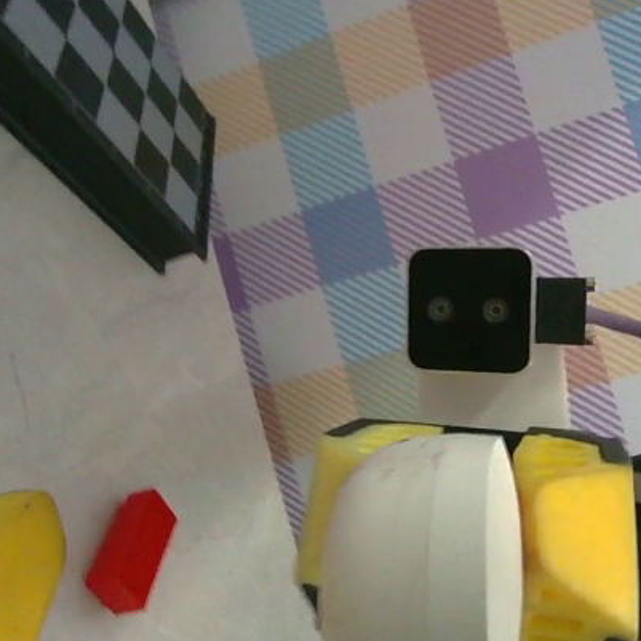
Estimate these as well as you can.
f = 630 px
Is the small red block located at <131, 549> too wide for the robot's fingers, which open to 4.8 cm? Write 1 for yes and 0 for no.

0

Left or right: which way does the small red block located at <131, 549> travel to reach the case located at <427, 544> in this shot?

right

The small red block located at <131, 549> is fixed. To meet it, should the case located at <427, 544> go farther from the camera or closer to the camera? Reply with one of those two words.

farther

